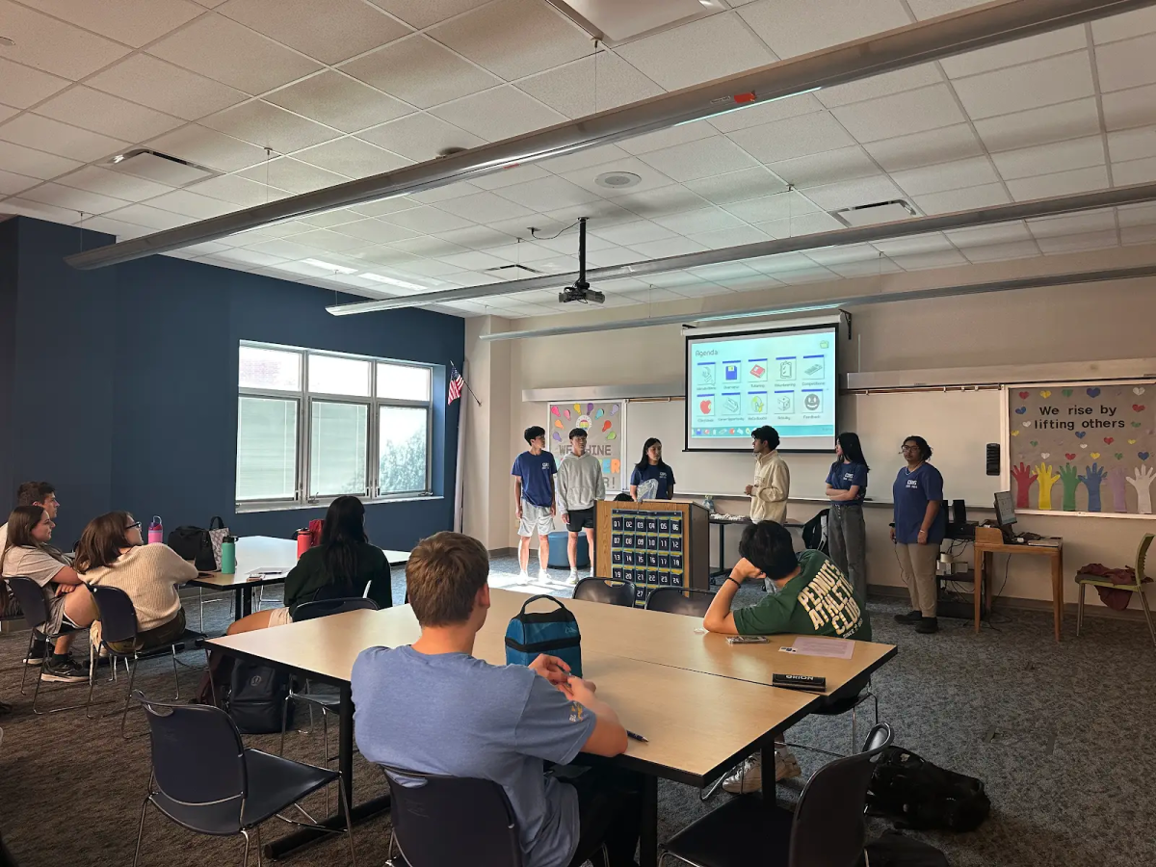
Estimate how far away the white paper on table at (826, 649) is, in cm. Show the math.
Endpoints: (792, 643), (853, 649)
Real size ≈ 21.2 cm
Apparent size = √((853 - 792)² + (649 - 643)²) = 61 px
Focal length ≈ 800 px
Distance from the camera = focal length × real size / apparent size = 800 × 21.2 / 61 = 278.0 cm
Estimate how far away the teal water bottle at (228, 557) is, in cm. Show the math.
Endpoints: (228, 536), (228, 574)
Real size ≈ 22.8 cm
Apparent size = 574 - 536 = 38 px
Distance from the camera = focal length × real size / apparent size = 800 × 22.8 / 38 = 480.0 cm
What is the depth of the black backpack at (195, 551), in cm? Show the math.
Endpoints: (170, 532), (217, 568)
Real size ≈ 37.0 cm
Apparent size = √((217 - 170)² + (568 - 532)²) = 59 px
Distance from the camera = focal length × real size / apparent size = 800 × 37.0 / 59 = 501.7 cm
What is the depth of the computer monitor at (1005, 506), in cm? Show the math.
Endpoints: (1002, 491), (1008, 526)
Real size ≈ 30.2 cm
Apparent size = √((1008 - 1002)² + (526 - 491)²) = 36 px
Distance from the camera = focal length × real size / apparent size = 800 × 30.2 / 36 = 671.1 cm
